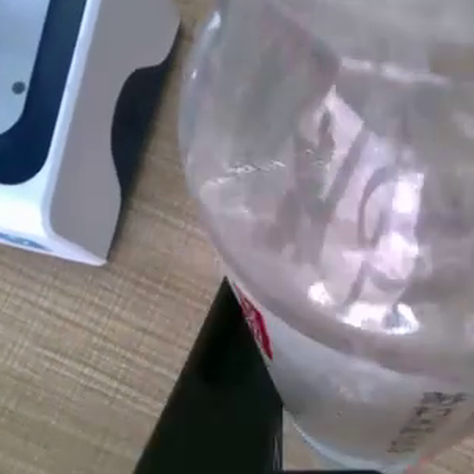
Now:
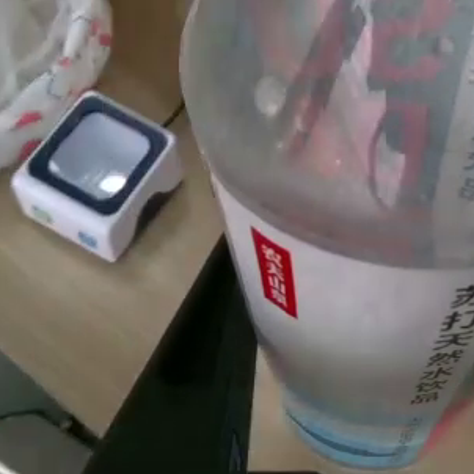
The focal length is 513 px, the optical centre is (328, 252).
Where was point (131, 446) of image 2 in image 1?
on the gripper
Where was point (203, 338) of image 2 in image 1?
on the gripper
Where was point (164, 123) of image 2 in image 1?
out of view
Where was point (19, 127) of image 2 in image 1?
out of view
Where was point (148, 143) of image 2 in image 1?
out of view
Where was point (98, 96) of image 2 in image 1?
out of view
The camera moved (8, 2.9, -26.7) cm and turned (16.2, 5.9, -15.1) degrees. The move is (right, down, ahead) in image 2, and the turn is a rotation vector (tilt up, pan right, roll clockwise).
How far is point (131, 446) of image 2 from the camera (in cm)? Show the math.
Match in image 1: it moves with the camera, so can't triangulate
Estimated depth: about 7.2 cm
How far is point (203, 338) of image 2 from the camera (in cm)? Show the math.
Match in image 1: it moves with the camera, so can't triangulate
Estimated depth: about 9.1 cm
